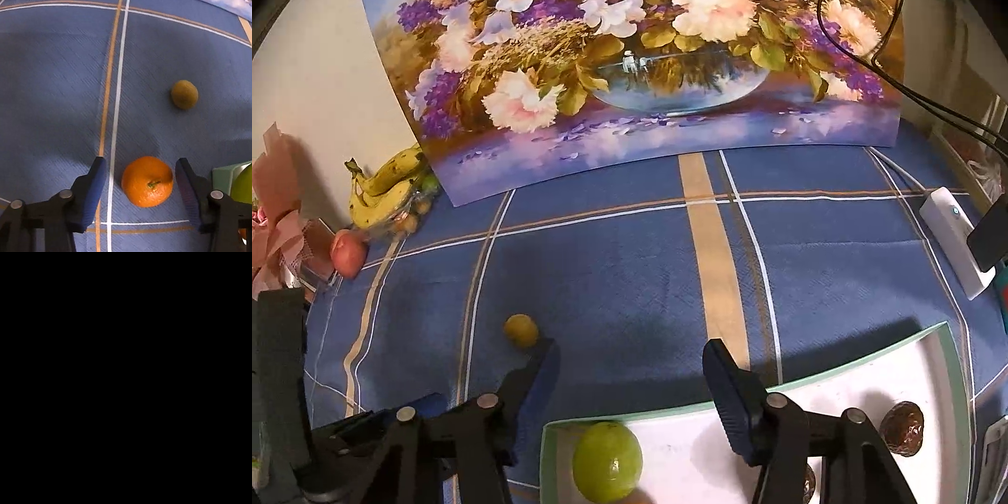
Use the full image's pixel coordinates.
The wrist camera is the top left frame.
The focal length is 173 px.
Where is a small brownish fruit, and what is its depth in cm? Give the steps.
Position in the image: (184, 94)
Opposite edges: (176, 82), (192, 107)
Span in the image = √((192 - 176)² + (107 - 82)²) = 30 px
Physical span ≈ 2.6 cm
Distance from the camera = focal length × physical span / span in the image = 173 × 2.6 / 30 = 15.0 cm
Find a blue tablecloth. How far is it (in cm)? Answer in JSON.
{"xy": [24, 86], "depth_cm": 13.4}
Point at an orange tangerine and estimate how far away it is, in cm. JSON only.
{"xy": [147, 181], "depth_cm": 11.0}
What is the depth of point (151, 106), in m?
0.152
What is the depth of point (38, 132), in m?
0.128
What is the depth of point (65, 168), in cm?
12.6
